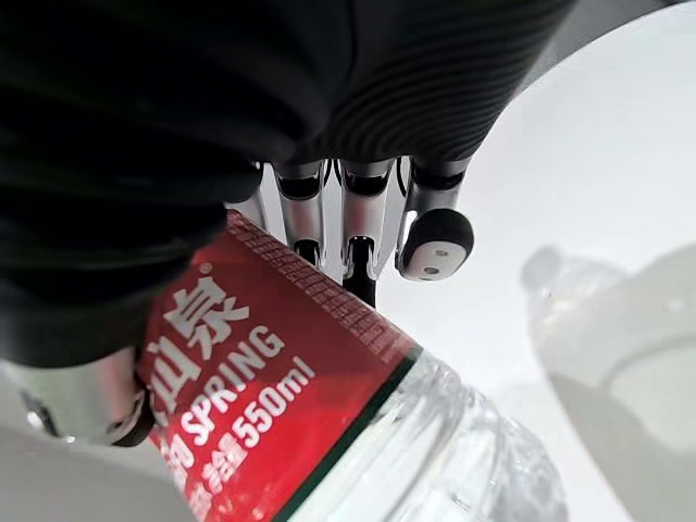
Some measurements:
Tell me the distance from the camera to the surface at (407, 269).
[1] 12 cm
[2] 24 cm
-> 1
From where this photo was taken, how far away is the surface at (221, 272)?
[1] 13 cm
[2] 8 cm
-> 2
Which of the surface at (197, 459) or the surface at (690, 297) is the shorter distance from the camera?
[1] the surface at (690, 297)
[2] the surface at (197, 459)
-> 2
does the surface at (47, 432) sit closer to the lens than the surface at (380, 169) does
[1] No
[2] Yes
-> 2
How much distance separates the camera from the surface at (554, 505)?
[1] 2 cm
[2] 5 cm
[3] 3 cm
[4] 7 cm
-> 4
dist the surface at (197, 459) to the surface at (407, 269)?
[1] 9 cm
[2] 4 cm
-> 1
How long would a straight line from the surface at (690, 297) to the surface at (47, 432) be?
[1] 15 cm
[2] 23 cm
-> 2
